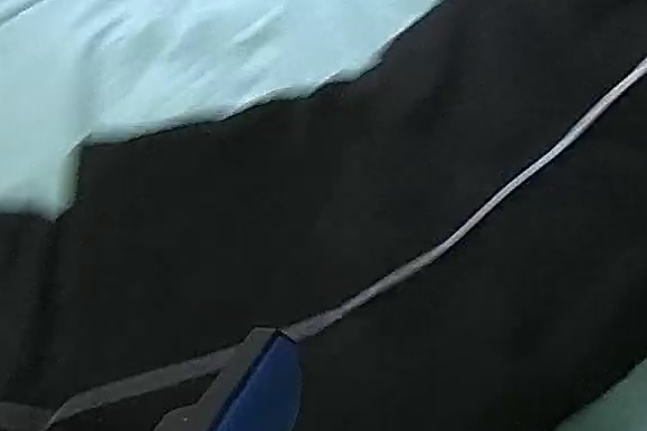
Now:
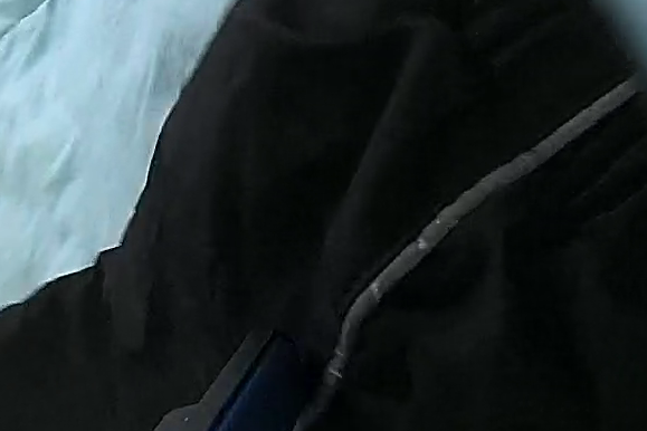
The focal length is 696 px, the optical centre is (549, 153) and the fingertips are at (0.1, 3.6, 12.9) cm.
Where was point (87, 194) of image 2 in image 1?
[293, 51]
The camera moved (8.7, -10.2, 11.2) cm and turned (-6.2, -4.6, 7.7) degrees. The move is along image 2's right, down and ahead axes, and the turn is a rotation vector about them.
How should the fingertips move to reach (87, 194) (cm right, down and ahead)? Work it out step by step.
In image 1: (293, 51)
Lens distortion: too large to triangulate
Depth ~ 27.1 cm
Right of the camera ~ -21.5 cm
Down from the camera ~ 1.9 cm
Offset = (right, down, depth) - fingertips = (-21.5, 1.9, 27.1) - (0.1, 3.6, 12.9) = (-21.6, -1.7, 14.2) cm
Between the fingers? no
